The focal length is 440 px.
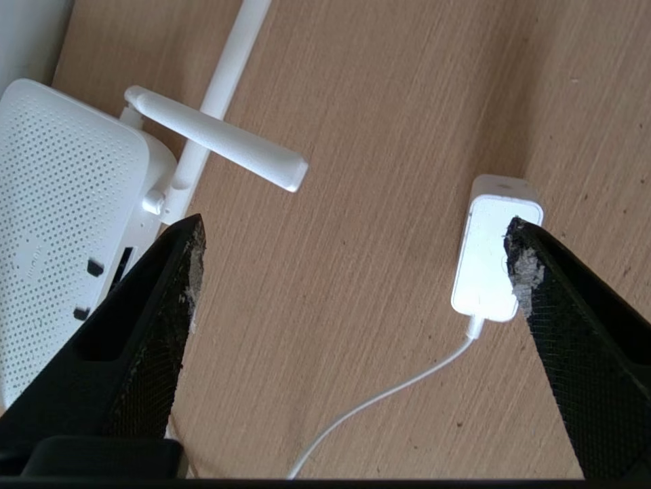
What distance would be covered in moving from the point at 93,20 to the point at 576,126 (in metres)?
0.342

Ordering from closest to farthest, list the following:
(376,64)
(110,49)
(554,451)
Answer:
(554,451), (376,64), (110,49)

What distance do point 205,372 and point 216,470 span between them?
66mm

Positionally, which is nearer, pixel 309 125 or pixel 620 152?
pixel 620 152

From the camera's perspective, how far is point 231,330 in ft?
0.945

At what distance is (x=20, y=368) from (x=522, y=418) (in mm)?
315

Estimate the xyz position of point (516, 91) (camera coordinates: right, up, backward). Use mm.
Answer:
(106, 86, -248)

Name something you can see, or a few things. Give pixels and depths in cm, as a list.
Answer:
- adapter (489,261): 18.6 cm
- router (41,231): 28.8 cm

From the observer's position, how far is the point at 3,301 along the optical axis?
294 millimetres

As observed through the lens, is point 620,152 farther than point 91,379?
Yes

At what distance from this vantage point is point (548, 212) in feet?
0.790

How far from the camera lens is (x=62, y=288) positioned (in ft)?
0.920

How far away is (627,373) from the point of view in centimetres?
7.4

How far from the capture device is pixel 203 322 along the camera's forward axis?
0.294 metres

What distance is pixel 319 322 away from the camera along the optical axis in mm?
269

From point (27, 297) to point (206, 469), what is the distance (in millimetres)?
167

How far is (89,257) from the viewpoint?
0.276 meters

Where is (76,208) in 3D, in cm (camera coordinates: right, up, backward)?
(-16.2, 2.4, -28.1)
